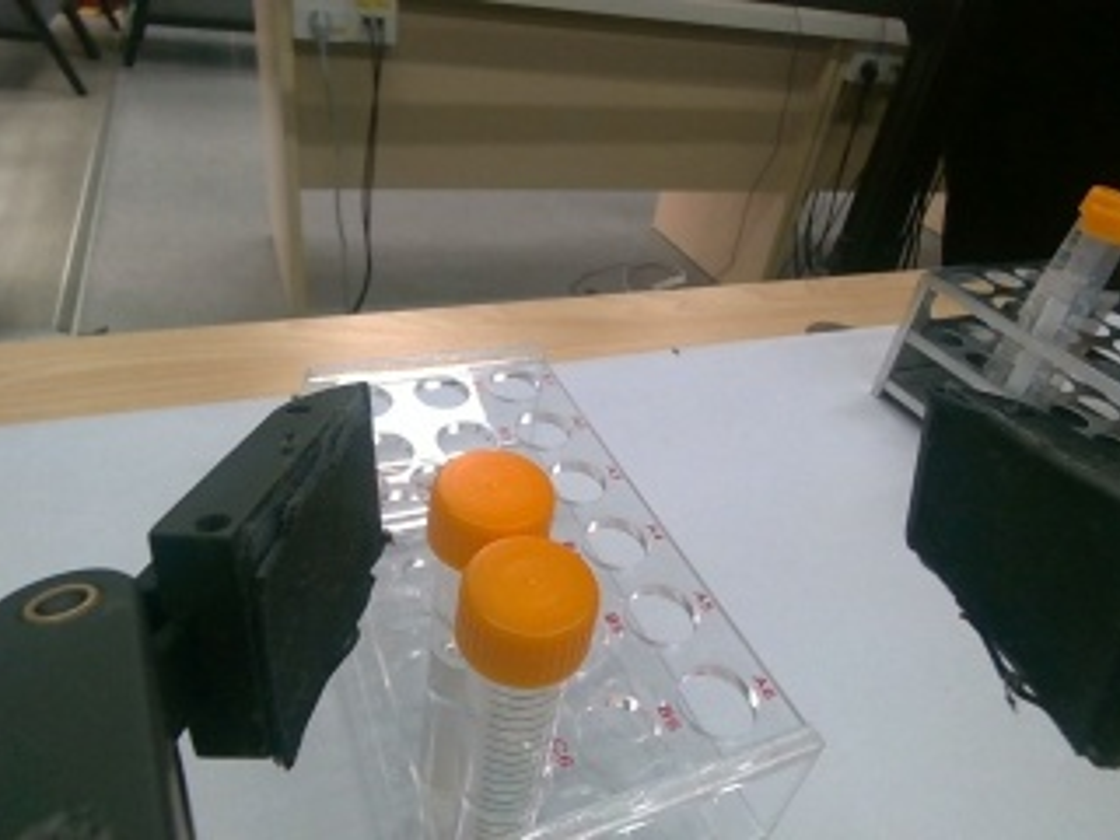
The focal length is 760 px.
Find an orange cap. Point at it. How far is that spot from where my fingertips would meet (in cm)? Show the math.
Where the fingertips would meet: pixel (633, 433), depth ≈ 11.2 cm
Orange cap: pixel (526, 586), depth ≈ 11.0 cm
Forward = object depth - fingertip depth = 11.0 - 11.2 = -0.2 cm
Right of the fingertips ≈ -1.5 cm
Down from the fingertips ≈ 2.2 cm
Distance = √(forward² + right² + down²) = √((-0.2)² + (-1.5)² + 2.2²) = 2.7 cm
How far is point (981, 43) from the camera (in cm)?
130.8
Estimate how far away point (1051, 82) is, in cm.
119.2
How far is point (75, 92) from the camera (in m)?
2.750
